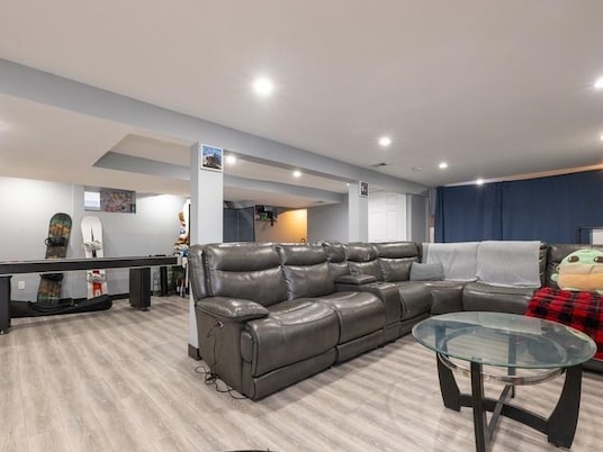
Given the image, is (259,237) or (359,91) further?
(259,237)

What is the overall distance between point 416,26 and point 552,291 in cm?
269

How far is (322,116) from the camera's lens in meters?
3.03

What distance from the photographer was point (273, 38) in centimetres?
182

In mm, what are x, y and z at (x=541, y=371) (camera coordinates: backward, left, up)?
(-1771, -1339, -812)

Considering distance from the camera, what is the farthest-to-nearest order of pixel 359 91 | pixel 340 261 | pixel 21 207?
1. pixel 21 207
2. pixel 340 261
3. pixel 359 91

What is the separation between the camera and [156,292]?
597 centimetres

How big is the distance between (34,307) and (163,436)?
12.6ft

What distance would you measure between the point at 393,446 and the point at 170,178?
169 inches

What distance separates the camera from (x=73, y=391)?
2133mm

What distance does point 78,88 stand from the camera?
2293 millimetres

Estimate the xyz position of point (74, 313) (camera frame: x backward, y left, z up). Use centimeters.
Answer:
(-444, 327, -125)

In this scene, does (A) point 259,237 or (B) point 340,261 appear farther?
(A) point 259,237

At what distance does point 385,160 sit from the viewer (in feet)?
15.5

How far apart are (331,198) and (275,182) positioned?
1864mm

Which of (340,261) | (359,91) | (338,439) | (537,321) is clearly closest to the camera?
(338,439)

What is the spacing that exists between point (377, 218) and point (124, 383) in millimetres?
5904

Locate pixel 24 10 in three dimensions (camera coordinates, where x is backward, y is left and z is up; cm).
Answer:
(-156, 141, 110)

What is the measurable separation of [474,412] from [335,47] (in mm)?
2074

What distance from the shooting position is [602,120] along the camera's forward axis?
320 cm

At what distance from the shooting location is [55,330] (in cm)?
365

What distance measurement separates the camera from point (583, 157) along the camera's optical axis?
180 inches

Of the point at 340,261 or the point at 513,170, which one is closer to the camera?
the point at 340,261
